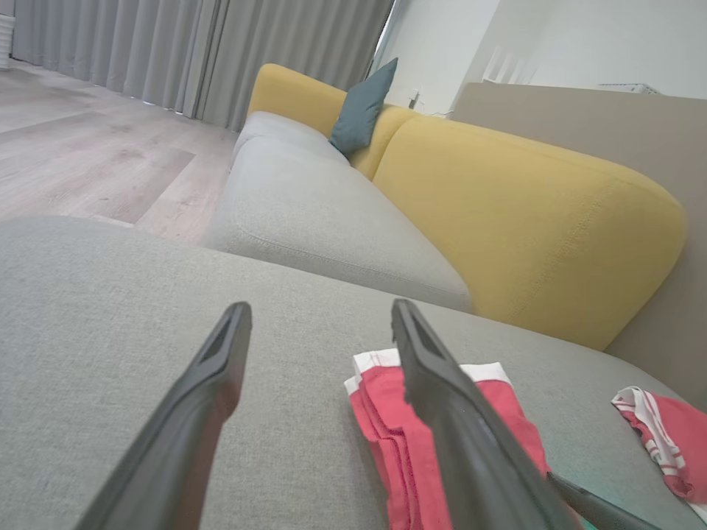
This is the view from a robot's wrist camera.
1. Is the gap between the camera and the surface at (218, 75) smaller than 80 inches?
no
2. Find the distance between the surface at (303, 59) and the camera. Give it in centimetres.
Around 338.4 centimetres.
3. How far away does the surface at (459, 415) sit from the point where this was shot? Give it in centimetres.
It's 6.8 centimetres away.
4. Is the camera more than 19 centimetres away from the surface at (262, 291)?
yes
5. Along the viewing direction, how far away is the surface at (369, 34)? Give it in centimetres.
It's roughly 342.8 centimetres from the lens.
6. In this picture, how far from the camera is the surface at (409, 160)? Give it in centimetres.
Depth: 141.7 centimetres.
